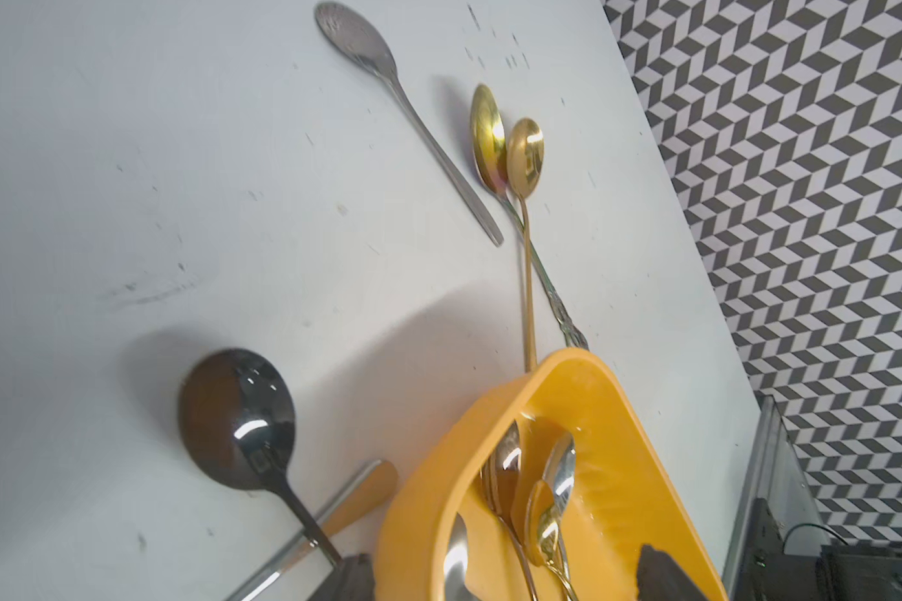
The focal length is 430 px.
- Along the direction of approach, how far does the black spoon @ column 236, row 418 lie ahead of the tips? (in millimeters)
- 62 millimeters.
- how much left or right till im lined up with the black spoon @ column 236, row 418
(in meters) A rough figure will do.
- 0.09 meters to the left.
